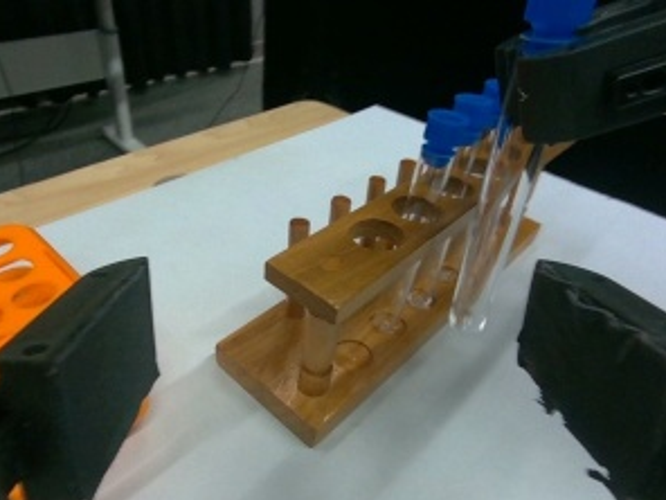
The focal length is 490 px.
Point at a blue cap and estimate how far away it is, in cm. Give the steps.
Pixel: (446, 129)
Endpoints: (442, 164), (454, 112)
Size in pixels = √((454 - 442)² + (164 - 112)²) = 53 px
Actual size ≈ 2.2 cm
Distance from the camera = focal length · actual size / size in pixels = 490 · 2.2 / 53 = 20.3 cm
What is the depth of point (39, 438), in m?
0.076
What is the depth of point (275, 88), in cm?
148.0
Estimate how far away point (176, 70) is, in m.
2.332
